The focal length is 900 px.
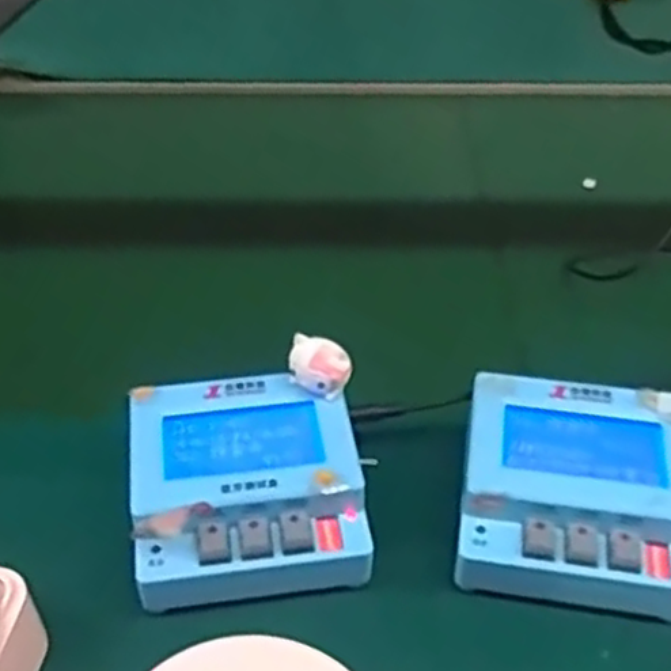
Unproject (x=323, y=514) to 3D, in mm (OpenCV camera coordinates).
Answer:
(-5, 79, 393)

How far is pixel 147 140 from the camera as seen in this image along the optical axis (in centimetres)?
83.6

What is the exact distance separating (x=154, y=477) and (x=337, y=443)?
83 mm

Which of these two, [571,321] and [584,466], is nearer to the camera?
[584,466]

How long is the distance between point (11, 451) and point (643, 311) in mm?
388

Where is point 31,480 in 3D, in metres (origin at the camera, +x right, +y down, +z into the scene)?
(-0.172, 0.082, 0.505)

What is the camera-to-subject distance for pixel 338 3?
962 millimetres

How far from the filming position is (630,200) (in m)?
0.659

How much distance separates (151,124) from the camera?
83.4 cm

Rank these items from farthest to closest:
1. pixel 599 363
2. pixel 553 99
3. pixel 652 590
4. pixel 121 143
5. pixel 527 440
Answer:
1. pixel 121 143
2. pixel 553 99
3. pixel 599 363
4. pixel 527 440
5. pixel 652 590

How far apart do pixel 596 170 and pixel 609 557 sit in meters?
0.379

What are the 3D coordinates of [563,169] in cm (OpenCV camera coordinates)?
(17.2, -12.5, 68.8)

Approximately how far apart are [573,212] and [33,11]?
1.881ft

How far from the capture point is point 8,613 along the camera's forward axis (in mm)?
341

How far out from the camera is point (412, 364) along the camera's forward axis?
20.85 inches

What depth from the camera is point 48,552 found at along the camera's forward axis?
1.643ft

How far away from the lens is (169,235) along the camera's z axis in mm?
665

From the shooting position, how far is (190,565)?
14.88 inches

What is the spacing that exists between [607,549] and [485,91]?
0.465m

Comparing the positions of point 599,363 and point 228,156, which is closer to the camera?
point 599,363

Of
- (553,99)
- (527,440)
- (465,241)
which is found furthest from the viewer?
(553,99)

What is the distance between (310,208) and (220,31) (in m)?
0.332

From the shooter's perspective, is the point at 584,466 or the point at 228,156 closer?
the point at 584,466
